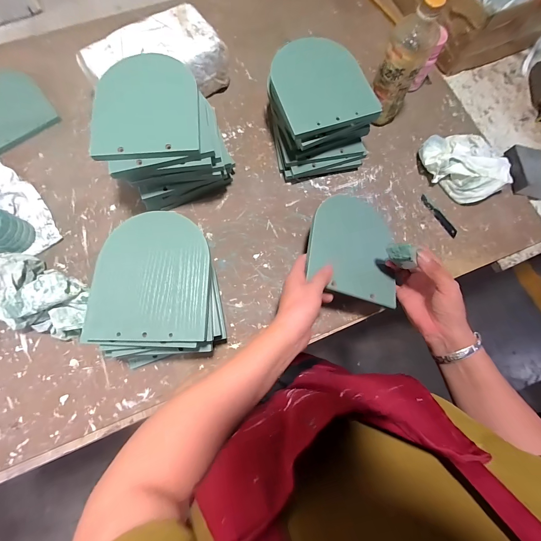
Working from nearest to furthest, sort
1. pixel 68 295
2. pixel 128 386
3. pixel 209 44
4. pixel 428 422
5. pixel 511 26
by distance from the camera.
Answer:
pixel 428 422
pixel 68 295
pixel 128 386
pixel 209 44
pixel 511 26

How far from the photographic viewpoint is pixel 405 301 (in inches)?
15.43

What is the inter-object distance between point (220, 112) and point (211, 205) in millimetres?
214

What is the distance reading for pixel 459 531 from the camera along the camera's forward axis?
0.528ft

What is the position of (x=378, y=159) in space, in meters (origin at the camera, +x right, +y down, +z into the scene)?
(0.224, -0.230, 0.551)

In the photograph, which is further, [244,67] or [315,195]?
[244,67]

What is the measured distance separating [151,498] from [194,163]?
0.387 m

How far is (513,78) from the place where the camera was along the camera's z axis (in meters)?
0.653

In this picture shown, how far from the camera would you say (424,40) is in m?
0.413

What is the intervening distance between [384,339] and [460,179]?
0.885 meters

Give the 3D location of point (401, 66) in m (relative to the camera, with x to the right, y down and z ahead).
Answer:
(0.218, -0.341, 0.445)

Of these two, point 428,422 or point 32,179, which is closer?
point 428,422

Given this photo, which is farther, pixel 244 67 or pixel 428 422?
pixel 244 67

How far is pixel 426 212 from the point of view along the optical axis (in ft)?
1.709

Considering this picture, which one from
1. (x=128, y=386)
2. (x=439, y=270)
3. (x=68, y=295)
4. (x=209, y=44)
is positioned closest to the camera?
(x=439, y=270)

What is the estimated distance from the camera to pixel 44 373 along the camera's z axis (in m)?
0.434

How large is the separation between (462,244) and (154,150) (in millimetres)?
558

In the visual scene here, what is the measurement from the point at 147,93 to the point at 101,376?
437 mm

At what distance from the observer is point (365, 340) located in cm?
130.3

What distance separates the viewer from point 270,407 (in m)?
0.269

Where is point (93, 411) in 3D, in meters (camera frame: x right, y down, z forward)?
(-0.280, 0.223, 0.421)

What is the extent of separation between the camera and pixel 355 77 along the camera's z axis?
432 millimetres

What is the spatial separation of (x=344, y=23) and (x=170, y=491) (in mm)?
920
